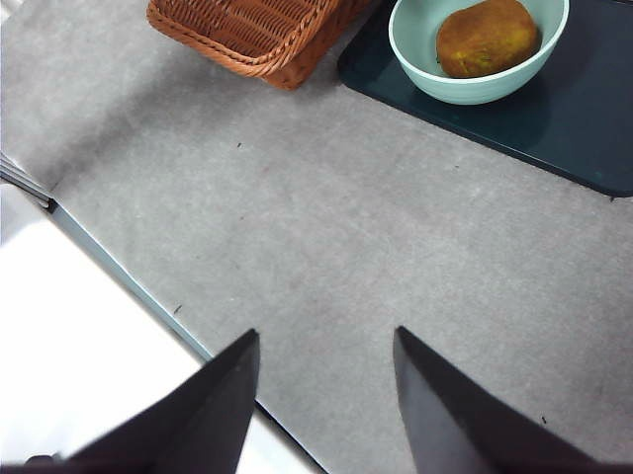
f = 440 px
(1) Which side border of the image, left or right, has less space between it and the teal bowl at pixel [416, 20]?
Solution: right
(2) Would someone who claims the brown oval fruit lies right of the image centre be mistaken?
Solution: no
